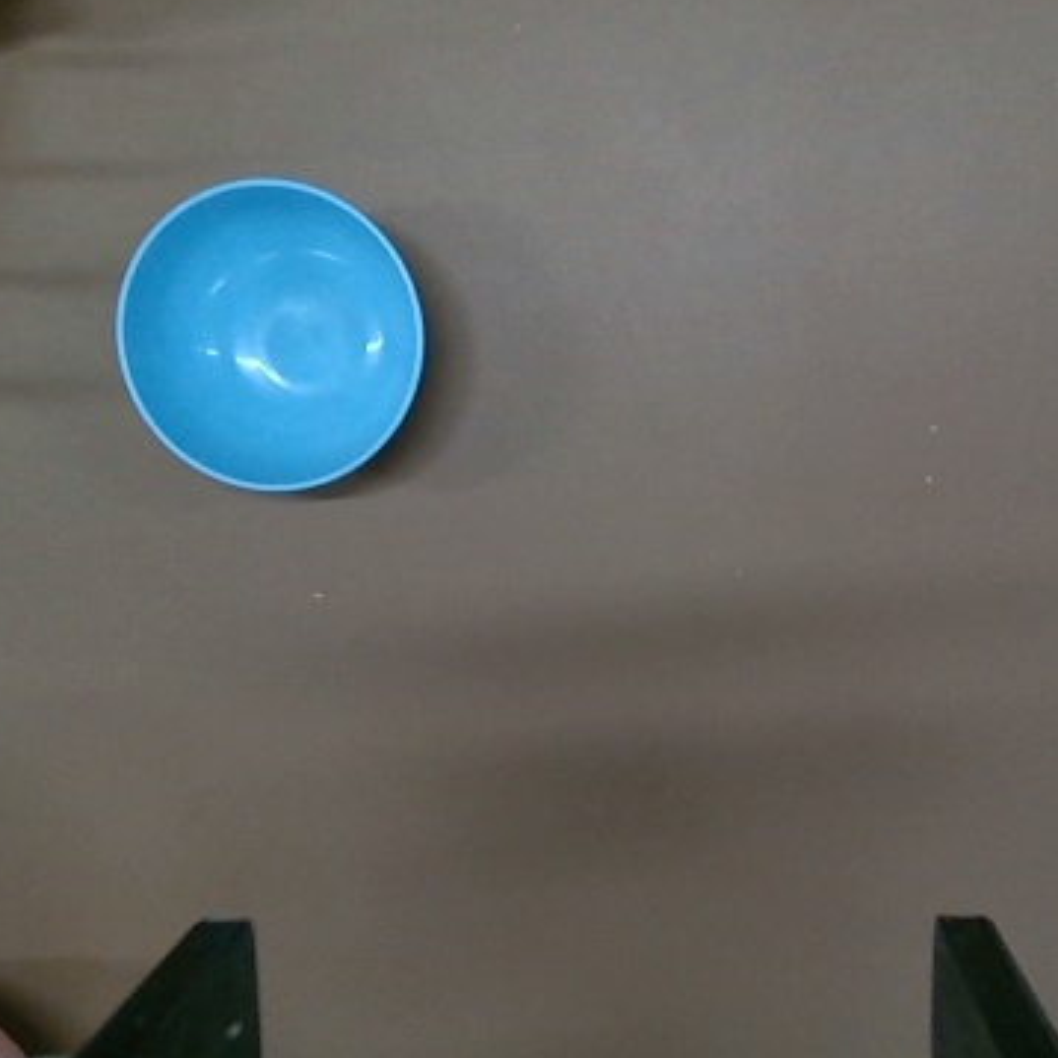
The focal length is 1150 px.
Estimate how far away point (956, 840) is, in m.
0.574
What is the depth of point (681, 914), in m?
0.581
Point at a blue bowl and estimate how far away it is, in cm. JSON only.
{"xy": [270, 326], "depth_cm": 53.7}
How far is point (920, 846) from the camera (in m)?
0.574
